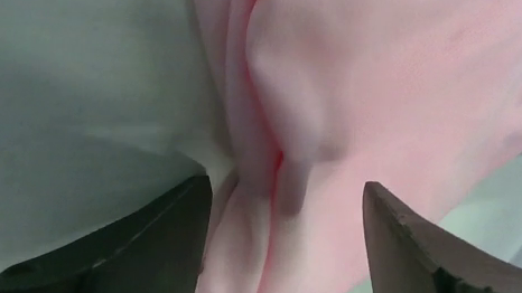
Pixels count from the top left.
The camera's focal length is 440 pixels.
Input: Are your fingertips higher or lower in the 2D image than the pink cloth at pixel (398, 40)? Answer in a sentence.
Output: In the 2D image, the fingertips appear lower than the pink cloth at pixel (398, 40).
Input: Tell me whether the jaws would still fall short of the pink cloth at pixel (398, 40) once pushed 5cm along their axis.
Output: no
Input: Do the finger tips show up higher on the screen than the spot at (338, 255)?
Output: Yes.
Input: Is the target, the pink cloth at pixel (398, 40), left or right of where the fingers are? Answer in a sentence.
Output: I'd say right.
